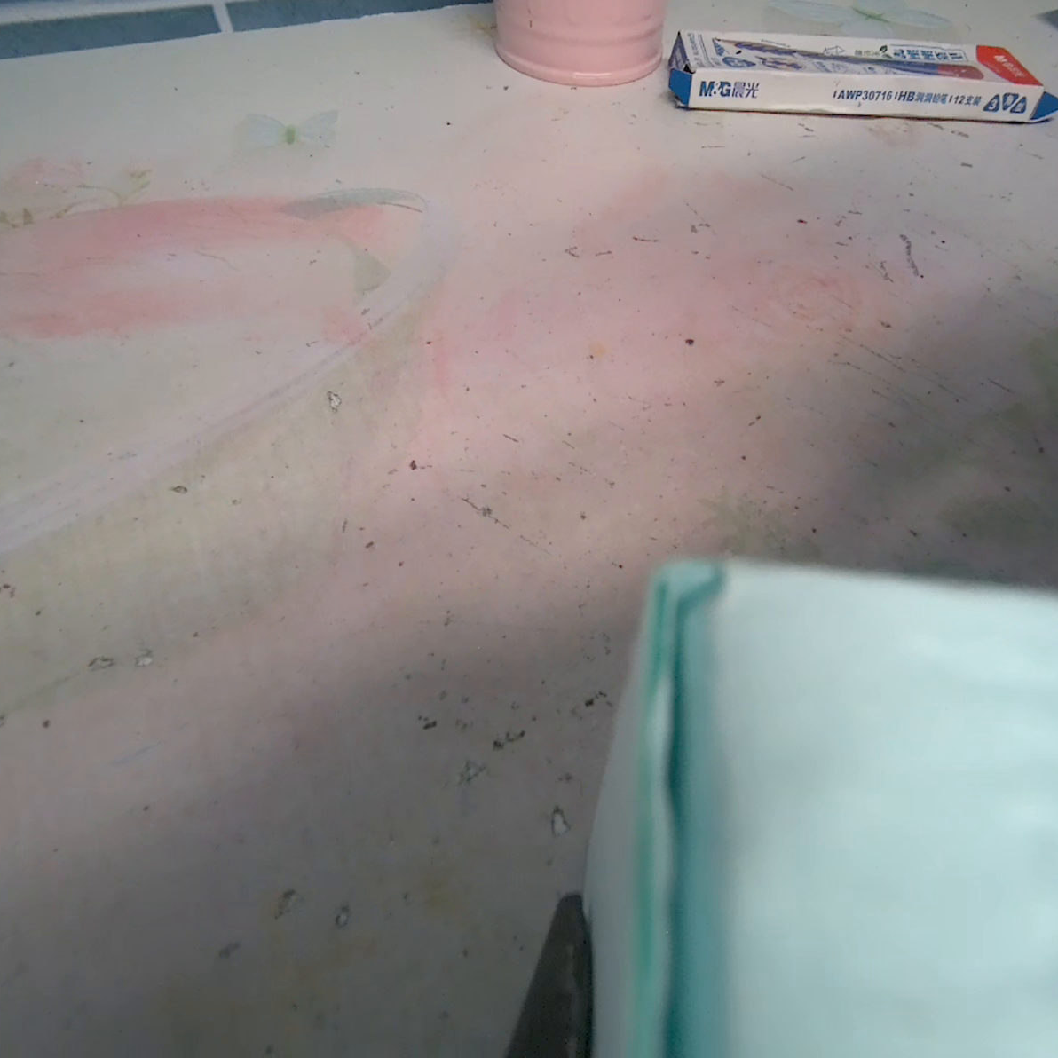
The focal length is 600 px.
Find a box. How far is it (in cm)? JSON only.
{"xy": [735, 72], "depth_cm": 29.2}
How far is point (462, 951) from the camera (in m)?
0.112
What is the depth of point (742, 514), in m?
0.170
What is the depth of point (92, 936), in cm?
11.0
